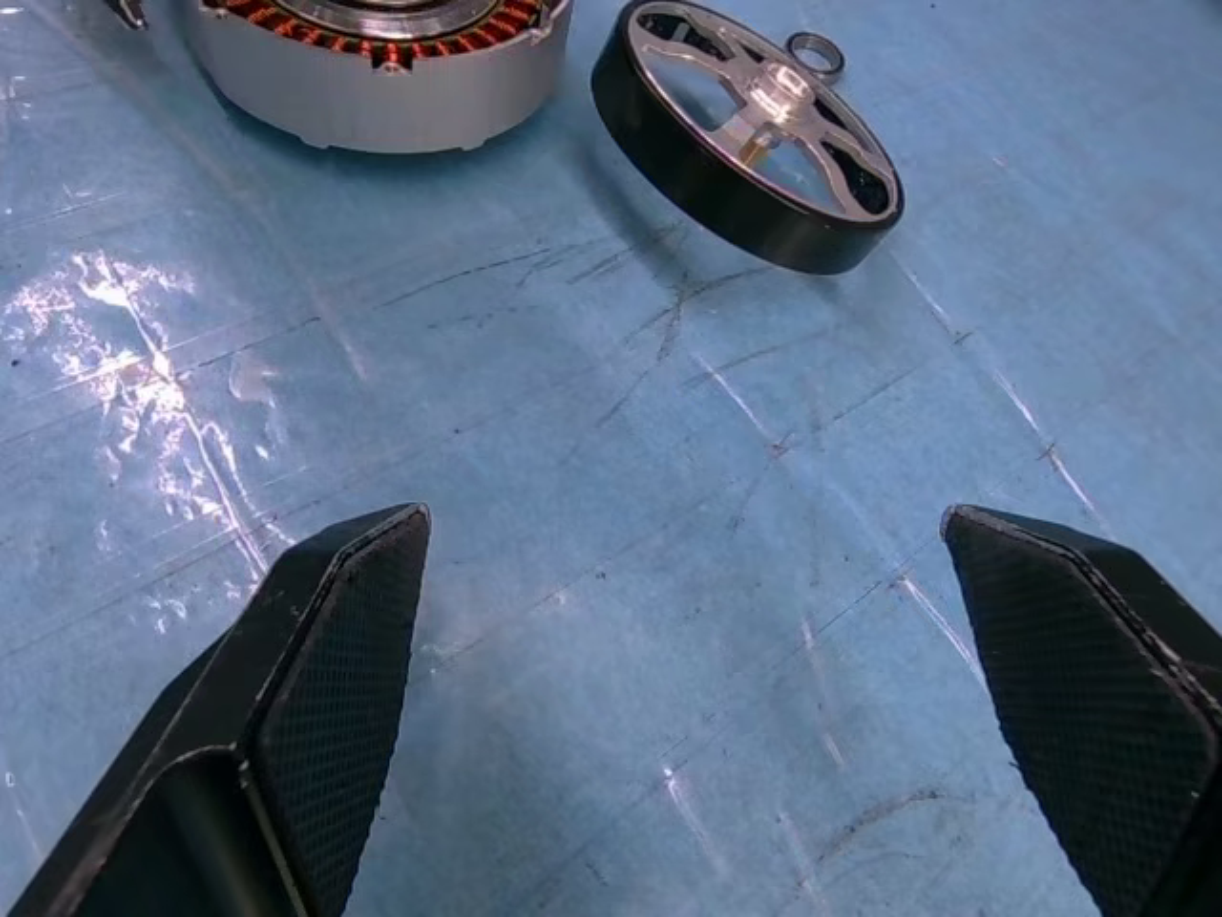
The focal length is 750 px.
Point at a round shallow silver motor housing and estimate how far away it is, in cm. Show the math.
Position in the image: (388, 86)
Opposite edges: (212, 76), (556, 76)
Span in pixels = 556 − 212 = 344 px
Actual span ≈ 7.7 cm
Distance = focal length × actual span / span in pixels = 750 × 7.7 / 344 = 16.8 cm
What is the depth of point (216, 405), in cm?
14.1
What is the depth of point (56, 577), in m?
0.121
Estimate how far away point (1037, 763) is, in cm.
8.3
